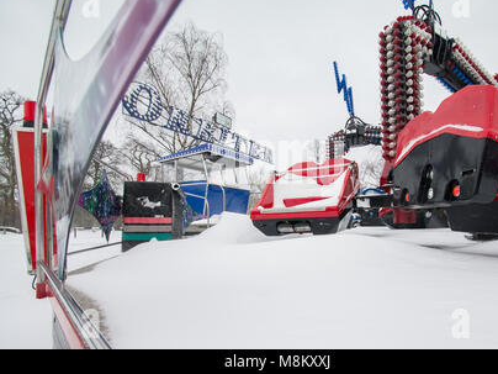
What would the red metal panel seen at [28, 190] measure tip to tip?
a: 1.11m b: 1.86m
a: 1.11m
